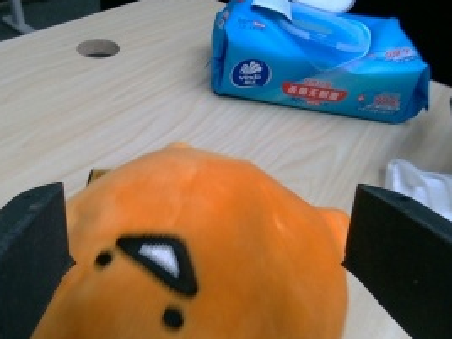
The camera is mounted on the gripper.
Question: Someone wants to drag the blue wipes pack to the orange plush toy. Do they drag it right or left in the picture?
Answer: left

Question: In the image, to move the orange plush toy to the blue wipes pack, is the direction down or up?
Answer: up

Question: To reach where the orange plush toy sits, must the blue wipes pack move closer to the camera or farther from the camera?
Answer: closer

